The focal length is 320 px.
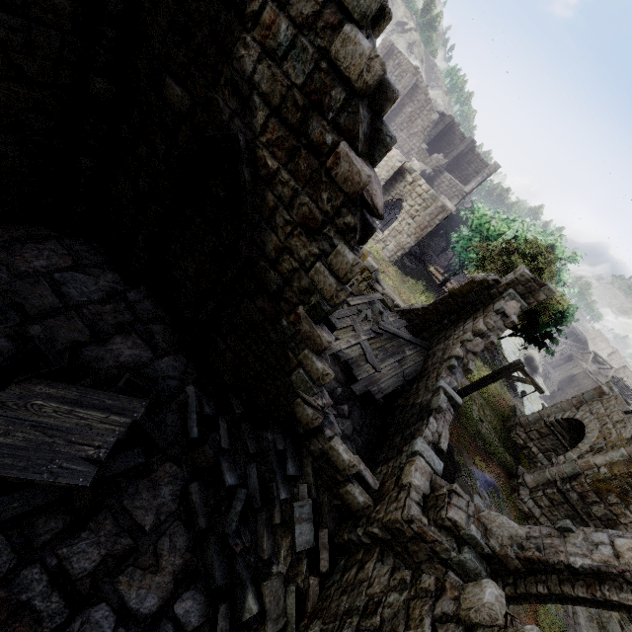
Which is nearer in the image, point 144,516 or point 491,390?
point 144,516

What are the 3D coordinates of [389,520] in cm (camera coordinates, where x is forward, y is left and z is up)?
(519, -121, -337)

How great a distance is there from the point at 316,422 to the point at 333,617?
110 inches

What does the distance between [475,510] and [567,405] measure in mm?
18723

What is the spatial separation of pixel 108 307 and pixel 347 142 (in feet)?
18.2

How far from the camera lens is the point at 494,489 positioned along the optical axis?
47.6 ft

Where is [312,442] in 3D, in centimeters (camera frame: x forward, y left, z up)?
(598, 7, -240)

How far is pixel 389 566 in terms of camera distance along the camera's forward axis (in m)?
4.79

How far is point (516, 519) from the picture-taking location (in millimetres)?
14234

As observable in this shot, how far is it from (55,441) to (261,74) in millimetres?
5491

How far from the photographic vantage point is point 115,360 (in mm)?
5879

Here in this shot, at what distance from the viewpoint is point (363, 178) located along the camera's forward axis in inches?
157

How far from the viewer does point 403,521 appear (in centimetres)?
504

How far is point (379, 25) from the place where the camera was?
12.6 ft

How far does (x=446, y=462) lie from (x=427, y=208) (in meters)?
18.4

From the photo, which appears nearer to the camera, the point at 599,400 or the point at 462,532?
the point at 462,532

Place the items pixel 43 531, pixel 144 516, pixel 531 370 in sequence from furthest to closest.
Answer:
pixel 531 370 > pixel 144 516 > pixel 43 531

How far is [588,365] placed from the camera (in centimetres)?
6588

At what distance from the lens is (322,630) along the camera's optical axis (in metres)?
4.69

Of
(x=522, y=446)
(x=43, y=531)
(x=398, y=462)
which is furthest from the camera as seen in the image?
(x=522, y=446)

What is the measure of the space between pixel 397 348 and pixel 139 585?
32.2 feet

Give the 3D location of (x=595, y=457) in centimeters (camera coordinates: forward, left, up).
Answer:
(1418, -1256, -636)

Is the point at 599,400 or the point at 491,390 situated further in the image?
the point at 491,390
